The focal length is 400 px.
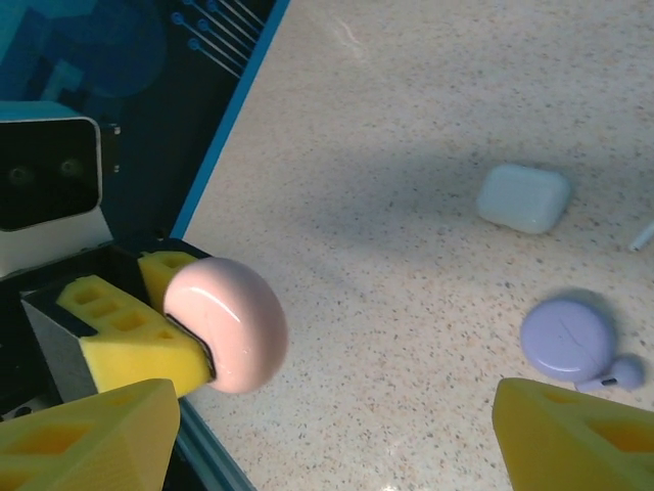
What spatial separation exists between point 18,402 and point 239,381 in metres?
0.099

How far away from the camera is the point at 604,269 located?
0.244 metres

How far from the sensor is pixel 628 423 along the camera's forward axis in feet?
0.228

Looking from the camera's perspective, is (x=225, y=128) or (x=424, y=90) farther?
(x=225, y=128)

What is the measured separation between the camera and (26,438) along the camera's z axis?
0.223ft

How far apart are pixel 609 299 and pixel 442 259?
0.381ft

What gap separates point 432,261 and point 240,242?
0.945 ft

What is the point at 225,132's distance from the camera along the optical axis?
0.702m

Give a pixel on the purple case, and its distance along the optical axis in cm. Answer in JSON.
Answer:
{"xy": [568, 336], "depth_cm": 22.7}

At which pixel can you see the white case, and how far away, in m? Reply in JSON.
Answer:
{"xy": [523, 197], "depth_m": 0.272}

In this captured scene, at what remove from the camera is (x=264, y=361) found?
0.418 ft

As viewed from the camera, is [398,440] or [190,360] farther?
[398,440]

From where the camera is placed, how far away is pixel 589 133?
27.7cm

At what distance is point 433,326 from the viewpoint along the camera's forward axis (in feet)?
1.010

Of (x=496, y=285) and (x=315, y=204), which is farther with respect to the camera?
(x=315, y=204)

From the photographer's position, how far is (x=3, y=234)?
15.6 cm

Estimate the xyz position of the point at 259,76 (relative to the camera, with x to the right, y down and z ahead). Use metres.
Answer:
(-0.116, -0.291, 0.668)

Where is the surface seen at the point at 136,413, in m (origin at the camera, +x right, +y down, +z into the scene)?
(-0.037, 0.031, 0.076)

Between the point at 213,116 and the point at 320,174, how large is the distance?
14.32 inches
